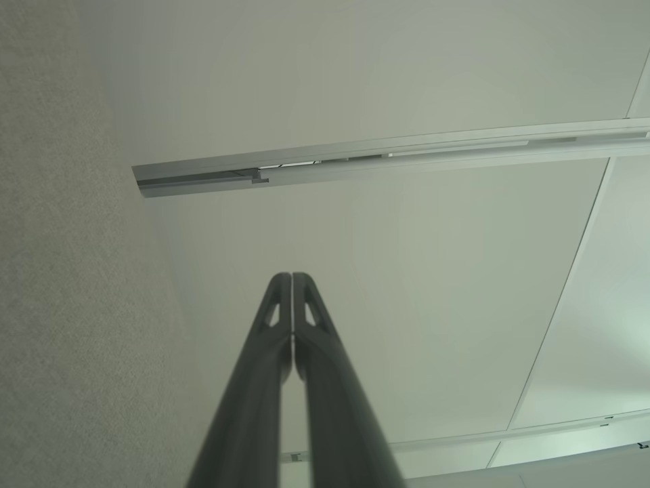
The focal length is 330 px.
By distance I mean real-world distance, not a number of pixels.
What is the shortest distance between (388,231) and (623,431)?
1.372 m

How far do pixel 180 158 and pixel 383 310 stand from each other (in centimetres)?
60.4

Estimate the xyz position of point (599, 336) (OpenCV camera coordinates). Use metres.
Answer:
(0.824, 0.278, 1.027)

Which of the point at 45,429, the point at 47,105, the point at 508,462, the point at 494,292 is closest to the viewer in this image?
the point at 45,429

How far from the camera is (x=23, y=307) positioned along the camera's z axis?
0.548ft

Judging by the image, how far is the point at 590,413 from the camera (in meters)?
1.211

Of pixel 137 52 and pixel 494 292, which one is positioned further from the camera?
pixel 494 292

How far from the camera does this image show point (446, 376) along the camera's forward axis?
1.026m

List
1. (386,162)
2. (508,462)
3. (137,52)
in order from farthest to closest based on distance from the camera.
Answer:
1. (508,462)
2. (386,162)
3. (137,52)

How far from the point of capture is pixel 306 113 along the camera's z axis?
0.627 metres

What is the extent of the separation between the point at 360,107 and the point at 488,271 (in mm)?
526

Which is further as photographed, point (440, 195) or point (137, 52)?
point (440, 195)

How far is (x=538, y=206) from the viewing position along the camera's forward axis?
0.803 m

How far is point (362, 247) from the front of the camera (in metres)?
0.790

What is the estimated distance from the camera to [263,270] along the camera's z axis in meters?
0.781

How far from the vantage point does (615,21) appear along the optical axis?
651 millimetres

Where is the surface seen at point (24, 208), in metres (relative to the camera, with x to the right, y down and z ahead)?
(-0.176, -0.021, 0.178)

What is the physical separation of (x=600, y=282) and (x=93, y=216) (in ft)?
3.801

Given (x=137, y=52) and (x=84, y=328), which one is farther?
(x=137, y=52)

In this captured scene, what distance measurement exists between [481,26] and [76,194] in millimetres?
693

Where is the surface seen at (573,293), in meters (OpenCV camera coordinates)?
(0.673, 0.133, 0.934)

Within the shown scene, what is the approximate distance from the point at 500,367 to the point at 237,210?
2.975 ft

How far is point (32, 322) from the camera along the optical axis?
0.565 ft
